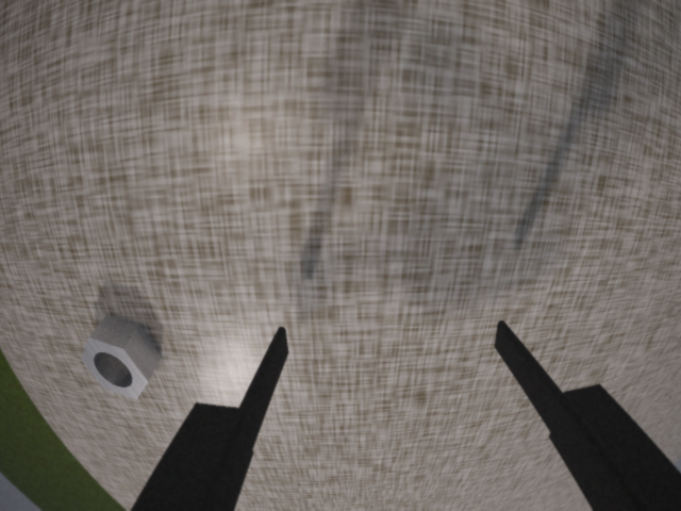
Depth comparison between the nut @ (126,348) and the point at (543,37): which is farther?
The nut @ (126,348)
How far apart, point to point, are the point at (435,278) and the nut @ (126,348)?
153 mm
camera to the point at (285,117) distance pls
118 mm
How far back from the lens is the point at (379,450)?
207 mm
